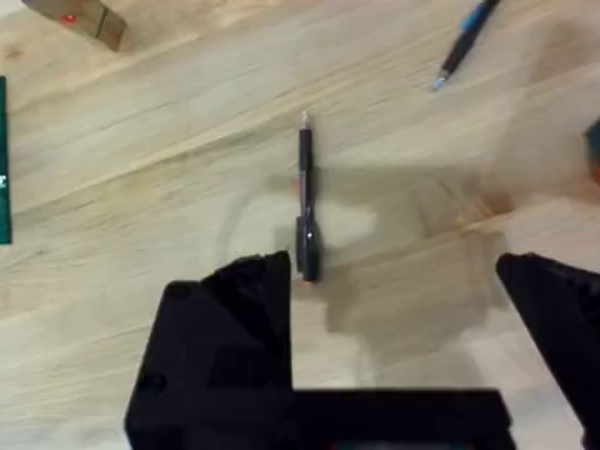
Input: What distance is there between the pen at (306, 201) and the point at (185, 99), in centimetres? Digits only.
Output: 14.4
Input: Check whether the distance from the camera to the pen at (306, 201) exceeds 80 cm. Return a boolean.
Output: false
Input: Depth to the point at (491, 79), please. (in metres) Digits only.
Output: 0.370
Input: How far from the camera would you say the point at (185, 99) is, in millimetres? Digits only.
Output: 405
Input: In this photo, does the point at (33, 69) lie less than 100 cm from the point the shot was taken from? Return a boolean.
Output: true
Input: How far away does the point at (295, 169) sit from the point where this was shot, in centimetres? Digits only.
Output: 39.1
